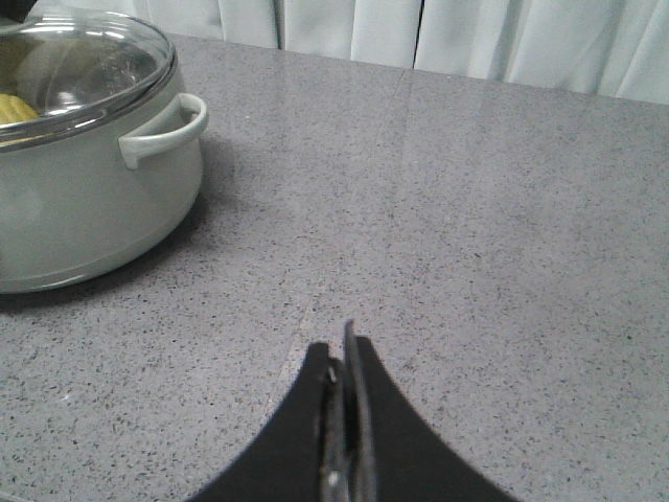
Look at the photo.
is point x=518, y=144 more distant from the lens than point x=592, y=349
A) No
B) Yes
B) Yes
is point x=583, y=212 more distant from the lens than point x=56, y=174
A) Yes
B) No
A) Yes
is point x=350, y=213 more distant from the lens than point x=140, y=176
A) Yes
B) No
A) Yes
